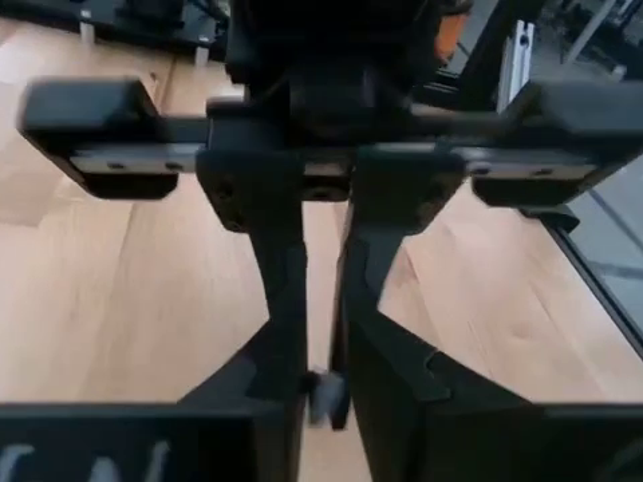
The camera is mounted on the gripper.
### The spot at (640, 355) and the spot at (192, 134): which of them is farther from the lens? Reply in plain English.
The spot at (640, 355) is the more distant one.

